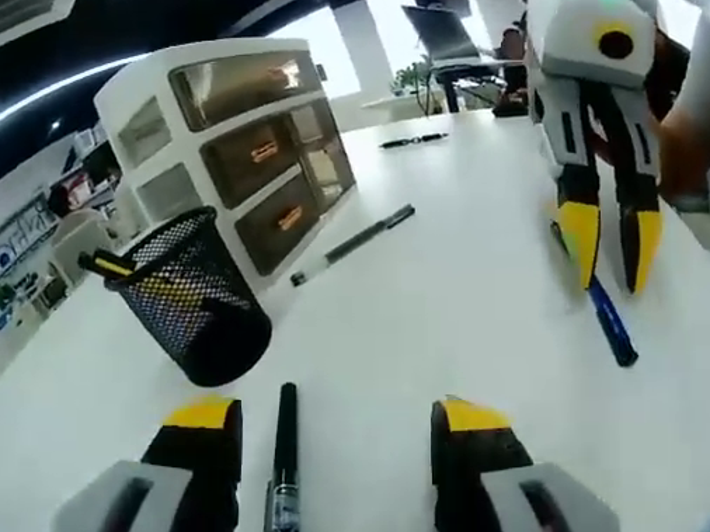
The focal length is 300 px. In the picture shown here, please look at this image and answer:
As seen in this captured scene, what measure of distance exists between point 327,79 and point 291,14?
128.0 centimetres

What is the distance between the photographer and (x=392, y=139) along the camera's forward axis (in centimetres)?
64.2

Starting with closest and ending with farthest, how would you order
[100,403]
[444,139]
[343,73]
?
[100,403], [444,139], [343,73]

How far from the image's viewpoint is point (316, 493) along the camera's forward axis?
10.4 centimetres

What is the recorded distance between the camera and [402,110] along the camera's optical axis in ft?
6.840

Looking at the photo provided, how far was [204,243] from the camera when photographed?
0.152 m

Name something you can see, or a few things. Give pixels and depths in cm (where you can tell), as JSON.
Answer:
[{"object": "white desk", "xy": [458, 313], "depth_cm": 17.3}, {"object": "black mesh pen cup", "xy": [185, 299]}, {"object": "blue pen", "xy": [606, 316]}]

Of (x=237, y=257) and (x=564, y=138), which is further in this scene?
(x=237, y=257)

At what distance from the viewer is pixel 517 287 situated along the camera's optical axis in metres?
0.173

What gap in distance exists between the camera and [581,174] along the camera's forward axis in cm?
12.5

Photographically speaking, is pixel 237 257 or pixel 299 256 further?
pixel 299 256

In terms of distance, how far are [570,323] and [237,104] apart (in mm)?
295

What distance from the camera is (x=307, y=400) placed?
0.152 meters

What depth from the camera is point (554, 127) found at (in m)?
0.129

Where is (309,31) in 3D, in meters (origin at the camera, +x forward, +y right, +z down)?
(3.515, -0.646, -3.643)

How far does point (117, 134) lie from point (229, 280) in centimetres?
23.5

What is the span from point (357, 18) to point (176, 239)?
4635mm

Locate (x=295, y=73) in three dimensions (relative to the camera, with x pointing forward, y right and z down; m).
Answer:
(0.286, -0.066, -0.222)
